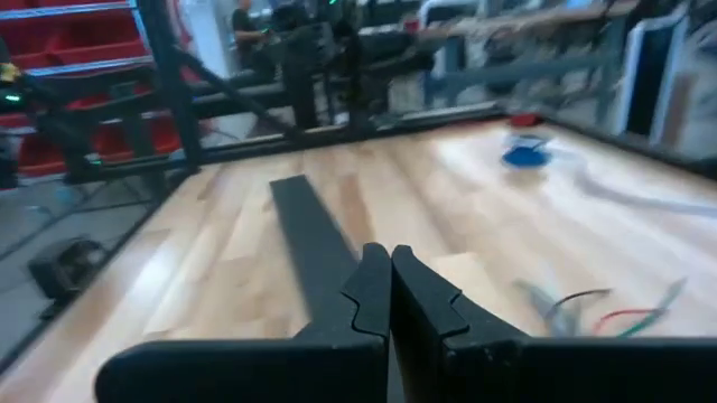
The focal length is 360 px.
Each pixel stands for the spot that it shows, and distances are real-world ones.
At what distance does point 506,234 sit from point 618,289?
0.359 ft

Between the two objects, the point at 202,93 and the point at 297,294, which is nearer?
the point at 297,294

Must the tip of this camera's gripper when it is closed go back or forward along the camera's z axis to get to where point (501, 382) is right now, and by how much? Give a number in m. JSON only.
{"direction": "back", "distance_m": 0.068}

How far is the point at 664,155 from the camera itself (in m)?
0.49

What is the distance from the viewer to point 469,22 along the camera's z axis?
2399 mm

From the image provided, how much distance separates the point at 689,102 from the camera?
2.45 m

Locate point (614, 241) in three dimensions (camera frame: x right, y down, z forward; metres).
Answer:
(0.237, 0.035, 0.332)

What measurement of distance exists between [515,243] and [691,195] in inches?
8.68

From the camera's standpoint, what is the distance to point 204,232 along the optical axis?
46.7 cm

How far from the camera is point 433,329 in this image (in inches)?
2.48

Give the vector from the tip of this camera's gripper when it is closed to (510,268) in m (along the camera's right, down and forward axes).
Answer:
(0.123, 0.038, 0.206)

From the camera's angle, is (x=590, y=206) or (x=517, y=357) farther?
(x=590, y=206)

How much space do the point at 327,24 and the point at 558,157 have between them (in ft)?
1.49

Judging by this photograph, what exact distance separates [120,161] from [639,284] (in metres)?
0.92

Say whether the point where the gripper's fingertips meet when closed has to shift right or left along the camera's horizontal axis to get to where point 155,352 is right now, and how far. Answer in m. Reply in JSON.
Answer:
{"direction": "left", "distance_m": 0.030}

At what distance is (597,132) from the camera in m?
0.61

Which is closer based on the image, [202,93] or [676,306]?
[676,306]

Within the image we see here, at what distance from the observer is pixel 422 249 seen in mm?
361

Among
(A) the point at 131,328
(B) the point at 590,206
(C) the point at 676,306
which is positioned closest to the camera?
(C) the point at 676,306

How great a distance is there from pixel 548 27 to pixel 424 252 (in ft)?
9.10

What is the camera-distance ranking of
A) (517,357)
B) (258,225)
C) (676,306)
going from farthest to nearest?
(258,225) > (676,306) > (517,357)

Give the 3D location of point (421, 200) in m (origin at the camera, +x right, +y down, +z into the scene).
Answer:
(0.084, -0.003, 0.466)

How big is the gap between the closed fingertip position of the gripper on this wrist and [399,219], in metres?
0.32

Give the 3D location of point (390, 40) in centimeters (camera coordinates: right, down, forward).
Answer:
(7.3, -34.5, 77.3)

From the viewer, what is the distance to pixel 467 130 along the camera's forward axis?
30.17 inches

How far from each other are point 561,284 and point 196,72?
0.70 meters

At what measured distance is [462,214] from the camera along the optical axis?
419mm
